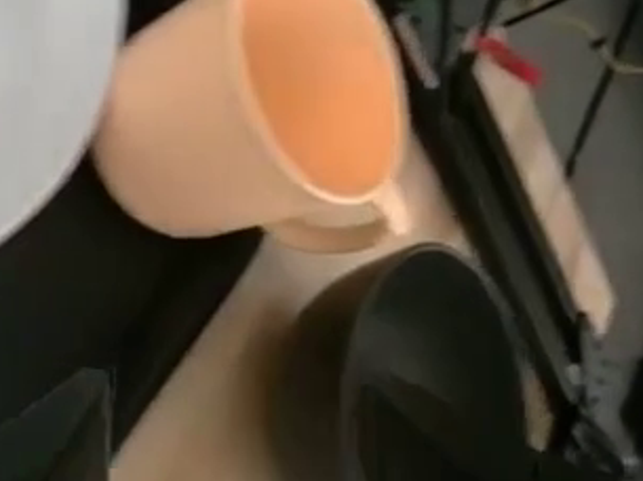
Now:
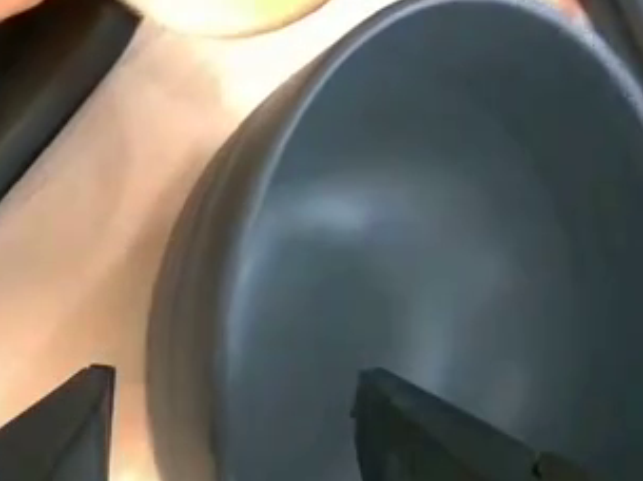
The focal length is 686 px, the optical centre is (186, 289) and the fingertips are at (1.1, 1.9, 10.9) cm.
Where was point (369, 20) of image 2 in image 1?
[392, 257]
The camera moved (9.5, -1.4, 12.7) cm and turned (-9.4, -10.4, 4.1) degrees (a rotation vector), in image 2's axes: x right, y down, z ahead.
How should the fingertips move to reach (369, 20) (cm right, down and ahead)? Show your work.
In image 1: (392, 257)
Lens distortion: small
With the camera's turn undone = (392, 257) rotated by (9.4, 10.4, -4.1) degrees = (537, 114)
Shift in x = 537 - 369 = 168 px
Pixels from centre = 537 - 186 = 351 px
Depth = (focal length · move right - pixels from centre · move ahead) / shift = (686 · 9.5 - 351 · 12.7) / 168 = (6517 - 4457.7) / 168 = 2059.3 / 168 = 12.3 cm
Right of the camera = (x - centre x) · depth / focal length = (369 - 186) · 12.3 / 686 = 3.3 cm
Down from the camera = (y - centre y) · depth / focal length = (20 - 289) · 12.3 / 686 = -4.8 cm
From the fingertips = (right, down, depth) - fingertips = (3.3, -4.8, 12.3) - (1.1, 1.9, 10.9) = (2.2, -6.7, 1.4) cm
If I closed now, would that point be between the fingertips? no
